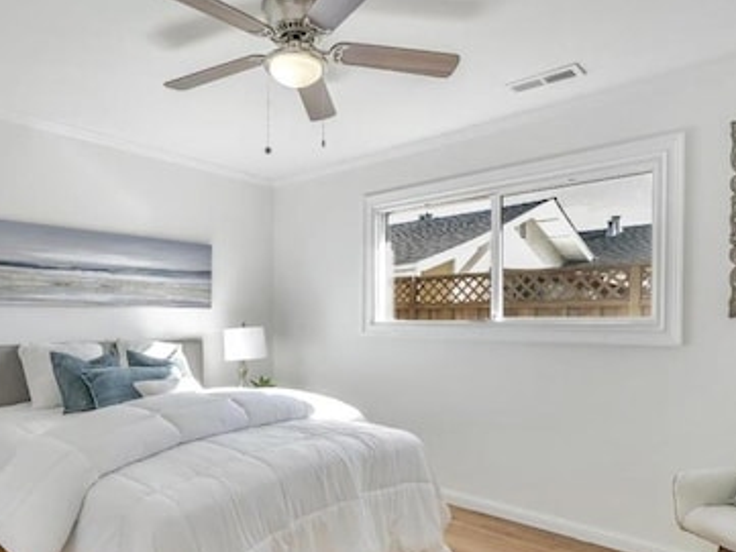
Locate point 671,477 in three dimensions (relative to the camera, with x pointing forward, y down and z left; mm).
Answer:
(2792, 1054, -1557)

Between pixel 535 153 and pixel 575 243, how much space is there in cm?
59

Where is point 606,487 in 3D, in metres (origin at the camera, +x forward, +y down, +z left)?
(2.96, 1.19, -1.31)

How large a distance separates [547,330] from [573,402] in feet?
1.43

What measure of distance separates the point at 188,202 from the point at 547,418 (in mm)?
3040

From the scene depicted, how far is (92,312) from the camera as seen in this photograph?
3.51 metres

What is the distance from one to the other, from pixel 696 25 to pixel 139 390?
3.23 meters

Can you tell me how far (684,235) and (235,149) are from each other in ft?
9.53

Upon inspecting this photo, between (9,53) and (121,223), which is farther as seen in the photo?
(121,223)

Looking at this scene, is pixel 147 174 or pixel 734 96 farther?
pixel 147 174

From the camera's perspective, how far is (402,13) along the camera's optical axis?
91.1 inches

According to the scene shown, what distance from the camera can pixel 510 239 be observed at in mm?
3629

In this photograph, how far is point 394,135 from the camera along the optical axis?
3.78 meters

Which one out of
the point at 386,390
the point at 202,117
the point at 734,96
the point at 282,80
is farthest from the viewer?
the point at 386,390

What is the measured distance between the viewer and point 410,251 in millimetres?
4135

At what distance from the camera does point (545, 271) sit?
3.46 metres

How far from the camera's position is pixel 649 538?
2.81 meters

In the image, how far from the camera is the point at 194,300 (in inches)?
163

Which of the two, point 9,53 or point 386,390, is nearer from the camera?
point 9,53

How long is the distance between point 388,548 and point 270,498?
761mm

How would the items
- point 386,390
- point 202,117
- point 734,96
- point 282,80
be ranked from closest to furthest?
point 282,80 < point 734,96 < point 202,117 < point 386,390

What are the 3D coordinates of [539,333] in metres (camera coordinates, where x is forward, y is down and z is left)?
(3.27, 0.36, -1.01)

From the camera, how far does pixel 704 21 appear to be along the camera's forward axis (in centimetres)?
248
